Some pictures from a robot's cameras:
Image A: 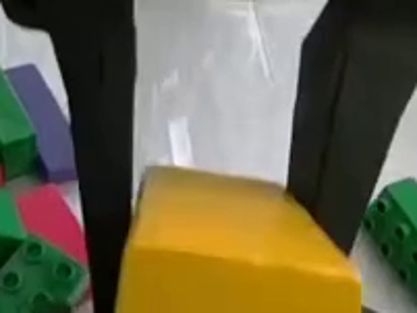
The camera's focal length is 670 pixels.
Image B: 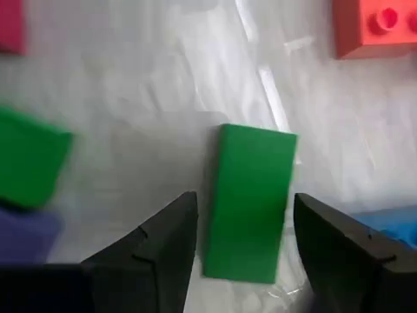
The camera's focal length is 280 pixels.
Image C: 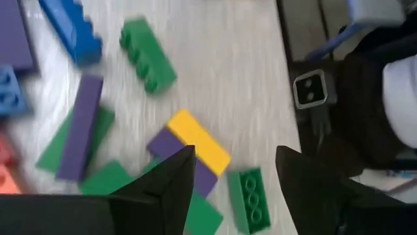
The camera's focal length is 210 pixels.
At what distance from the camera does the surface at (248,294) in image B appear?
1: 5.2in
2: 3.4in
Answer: 1: 5.2in
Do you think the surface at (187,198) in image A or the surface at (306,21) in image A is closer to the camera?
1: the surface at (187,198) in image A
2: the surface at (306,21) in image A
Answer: 1: the surface at (187,198) in image A
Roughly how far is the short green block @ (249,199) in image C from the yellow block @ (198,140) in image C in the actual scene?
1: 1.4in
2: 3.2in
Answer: 2: 3.2in
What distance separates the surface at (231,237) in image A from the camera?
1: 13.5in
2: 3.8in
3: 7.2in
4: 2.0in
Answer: 2: 3.8in
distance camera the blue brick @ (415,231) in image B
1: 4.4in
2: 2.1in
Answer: 1: 4.4in
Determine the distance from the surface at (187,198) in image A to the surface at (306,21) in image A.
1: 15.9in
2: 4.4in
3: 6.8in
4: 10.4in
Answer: 1: 15.9in
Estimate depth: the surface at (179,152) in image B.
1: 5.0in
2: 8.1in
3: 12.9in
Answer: 1: 5.0in
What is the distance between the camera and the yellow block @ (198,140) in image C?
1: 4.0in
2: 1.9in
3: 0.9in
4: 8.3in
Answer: 4: 8.3in
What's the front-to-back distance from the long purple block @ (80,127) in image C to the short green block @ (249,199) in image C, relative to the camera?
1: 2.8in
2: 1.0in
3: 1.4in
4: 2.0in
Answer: 1: 2.8in
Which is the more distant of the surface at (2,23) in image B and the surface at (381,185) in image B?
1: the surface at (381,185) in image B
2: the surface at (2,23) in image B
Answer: 1: the surface at (381,185) in image B
